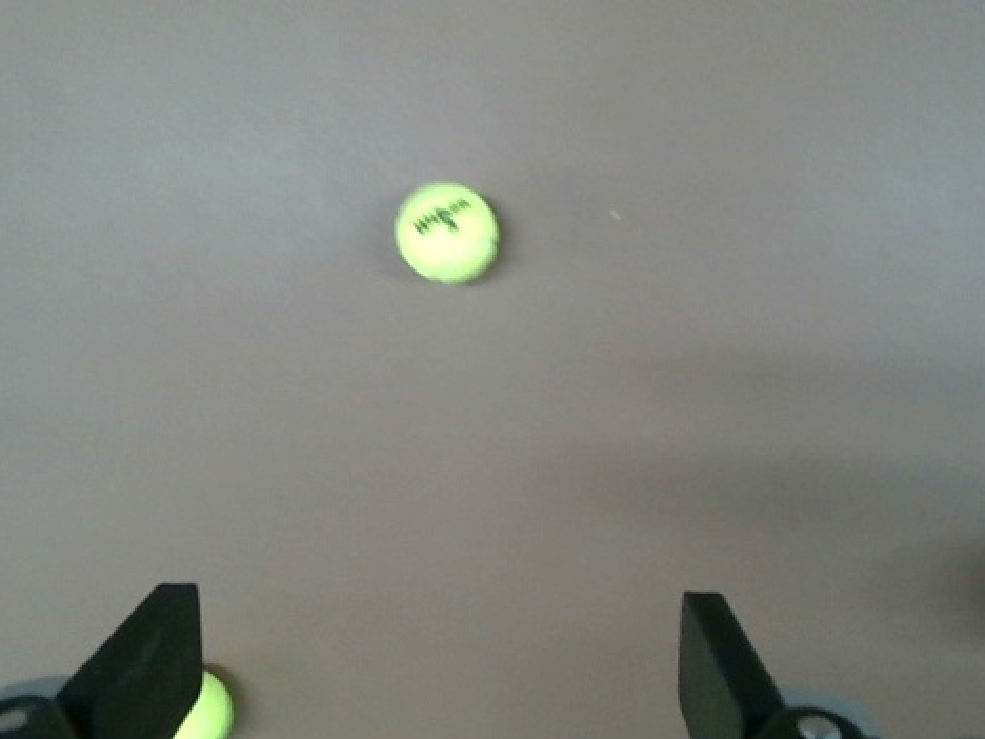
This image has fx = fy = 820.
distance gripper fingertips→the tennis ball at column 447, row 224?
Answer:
40.8 cm.
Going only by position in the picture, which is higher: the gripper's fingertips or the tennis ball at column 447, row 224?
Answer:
The tennis ball at column 447, row 224.
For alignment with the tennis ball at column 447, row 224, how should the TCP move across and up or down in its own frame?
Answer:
2.1 cm left / 9.8 cm up.
